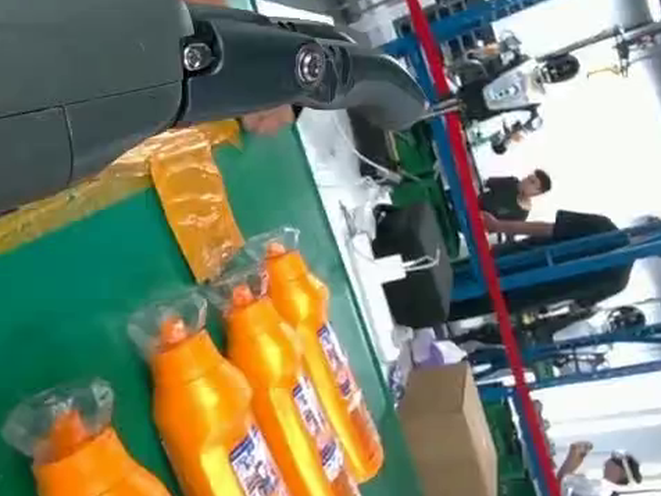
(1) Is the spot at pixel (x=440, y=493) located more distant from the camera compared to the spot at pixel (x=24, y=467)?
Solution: Yes
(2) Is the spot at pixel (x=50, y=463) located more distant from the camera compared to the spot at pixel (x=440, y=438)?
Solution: No
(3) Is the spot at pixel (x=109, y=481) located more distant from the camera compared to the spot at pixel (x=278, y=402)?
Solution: No
